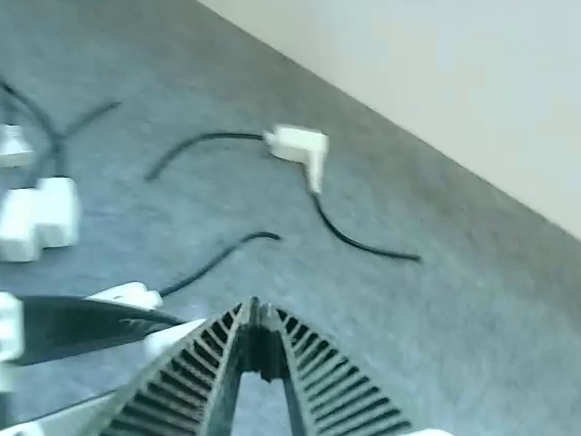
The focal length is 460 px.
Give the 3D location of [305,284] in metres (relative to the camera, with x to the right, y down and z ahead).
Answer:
(0.013, 0.056, 0.387)

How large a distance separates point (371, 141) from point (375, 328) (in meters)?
0.210

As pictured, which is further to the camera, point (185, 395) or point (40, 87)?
point (40, 87)

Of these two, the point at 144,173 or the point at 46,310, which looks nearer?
the point at 46,310

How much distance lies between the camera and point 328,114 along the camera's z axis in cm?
50.3

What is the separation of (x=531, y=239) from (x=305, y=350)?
450 mm

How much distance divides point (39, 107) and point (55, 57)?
0.220 ft

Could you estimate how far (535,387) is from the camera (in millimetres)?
387

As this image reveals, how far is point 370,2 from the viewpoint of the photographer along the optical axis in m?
0.450

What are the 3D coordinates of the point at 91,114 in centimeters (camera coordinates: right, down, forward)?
(-18.1, -9.4, 42.6)

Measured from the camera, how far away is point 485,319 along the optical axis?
412mm

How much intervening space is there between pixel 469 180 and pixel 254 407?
0.332 metres

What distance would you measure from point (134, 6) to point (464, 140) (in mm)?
391

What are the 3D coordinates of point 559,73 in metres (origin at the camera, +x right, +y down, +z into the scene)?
(0.232, -0.125, 0.394)

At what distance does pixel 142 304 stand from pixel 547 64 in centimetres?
38.6

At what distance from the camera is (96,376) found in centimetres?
31.4

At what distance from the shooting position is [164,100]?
0.456m

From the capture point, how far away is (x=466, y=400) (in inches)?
14.42

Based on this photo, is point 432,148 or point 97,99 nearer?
point 97,99

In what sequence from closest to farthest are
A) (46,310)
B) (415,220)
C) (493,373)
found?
(46,310) < (493,373) < (415,220)

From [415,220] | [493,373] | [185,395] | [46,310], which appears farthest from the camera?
[415,220]

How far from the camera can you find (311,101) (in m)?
0.507

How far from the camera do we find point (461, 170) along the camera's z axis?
19.95 inches
